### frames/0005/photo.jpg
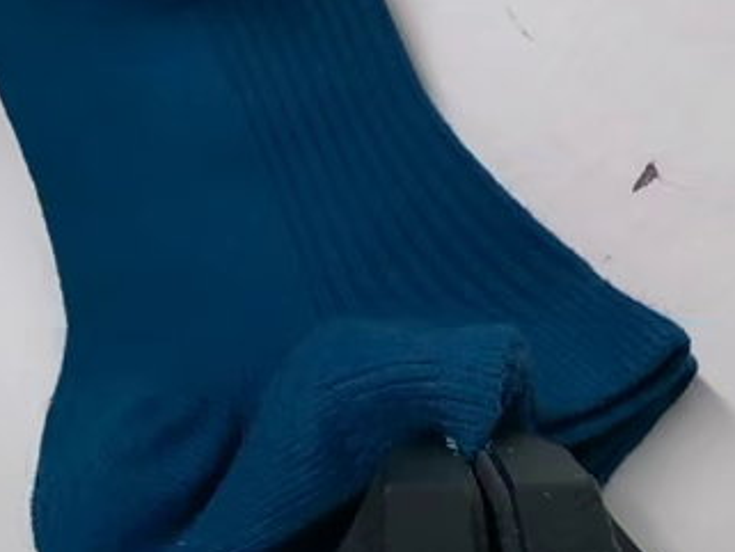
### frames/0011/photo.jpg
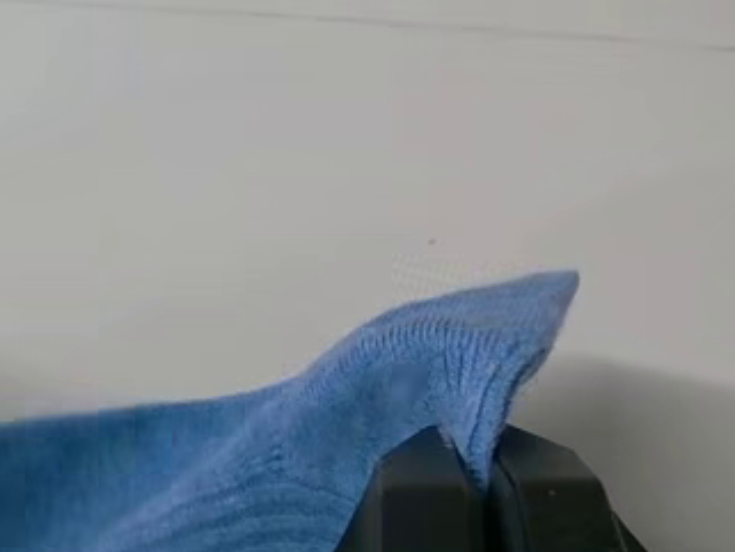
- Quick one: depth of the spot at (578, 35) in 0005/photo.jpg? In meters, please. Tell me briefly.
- Depth: 0.182 m.
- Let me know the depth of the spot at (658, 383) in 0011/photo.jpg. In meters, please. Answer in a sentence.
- It's roughly 0.170 m from the lens.
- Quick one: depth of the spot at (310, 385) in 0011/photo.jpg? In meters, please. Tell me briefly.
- 0.114 m or so.
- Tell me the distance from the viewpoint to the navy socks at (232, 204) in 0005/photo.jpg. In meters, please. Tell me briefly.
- 0.172 m from the camera.
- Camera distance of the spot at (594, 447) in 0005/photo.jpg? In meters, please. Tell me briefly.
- 0.130 m, roughly.
